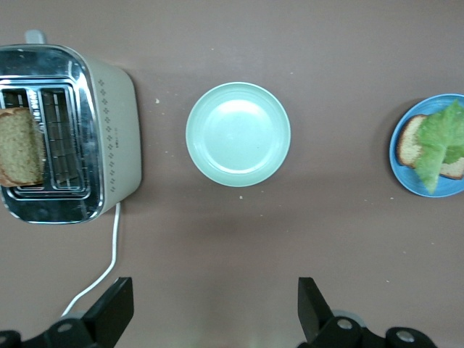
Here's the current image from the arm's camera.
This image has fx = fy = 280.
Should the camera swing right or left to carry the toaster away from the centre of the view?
Right
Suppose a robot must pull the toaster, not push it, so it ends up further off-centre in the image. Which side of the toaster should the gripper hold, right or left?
Left
